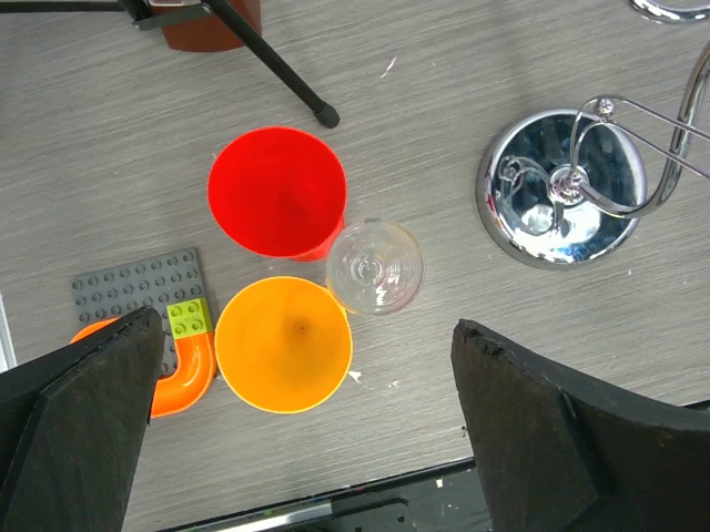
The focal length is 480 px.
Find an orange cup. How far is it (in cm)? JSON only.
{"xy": [284, 346], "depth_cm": 33.8}
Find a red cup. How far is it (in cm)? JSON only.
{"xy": [277, 183], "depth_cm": 36.8}
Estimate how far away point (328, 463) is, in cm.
44.8
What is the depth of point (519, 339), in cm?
44.1
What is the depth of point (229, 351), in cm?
30.3
